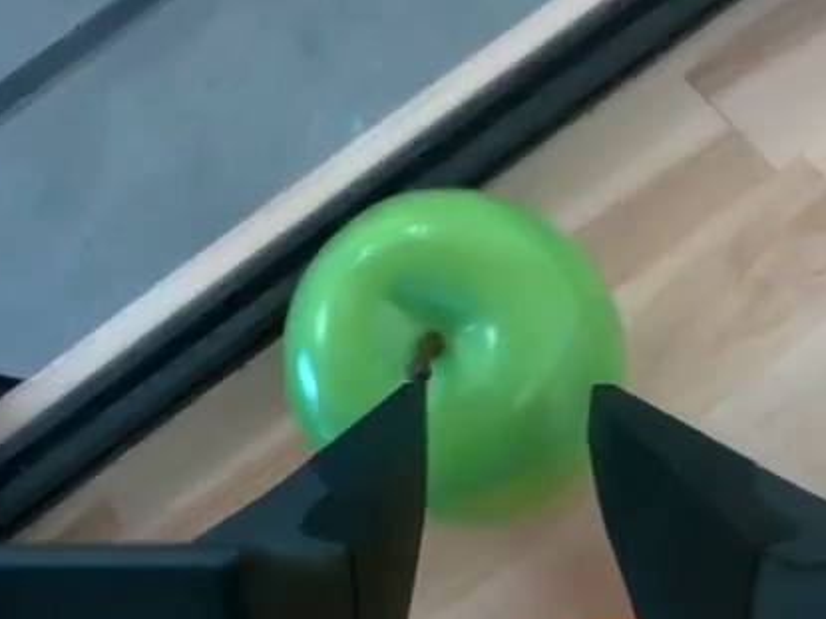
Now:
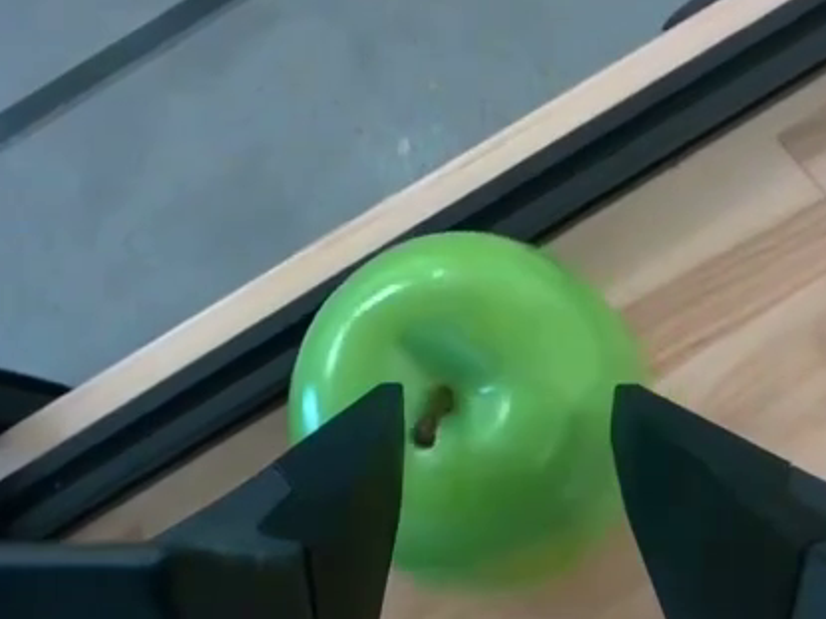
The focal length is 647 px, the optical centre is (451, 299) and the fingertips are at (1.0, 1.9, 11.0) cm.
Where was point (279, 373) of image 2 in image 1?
[233, 335]
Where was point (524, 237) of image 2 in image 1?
[467, 182]
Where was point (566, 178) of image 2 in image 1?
[499, 117]
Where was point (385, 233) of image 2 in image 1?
[326, 192]
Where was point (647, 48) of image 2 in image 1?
out of view
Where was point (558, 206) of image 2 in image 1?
[494, 145]
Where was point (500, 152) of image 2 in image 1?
[434, 103]
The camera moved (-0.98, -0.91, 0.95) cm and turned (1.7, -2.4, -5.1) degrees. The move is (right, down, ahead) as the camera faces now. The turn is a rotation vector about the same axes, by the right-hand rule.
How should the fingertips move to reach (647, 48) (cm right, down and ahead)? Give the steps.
Match in image 1: out of view, so can't triangulate
Depth ≈ 19.8 cm
Right of the camera = (x − centre x) × depth / focal length = (647 − 451) × 19.8 / 647 = 6.0 cm
Down from the camera = (y − centre y) × depth / focal length = (48 − 299) × 19.8 / 647 = -7.7 cm
From the fingertips = (right, down, depth) − fingertips = (6.0, -7.7, 19.8) − (1.0, 1.9, 11.0) = (5.0, -9.6, 8.8) cm
Between the fingers? no
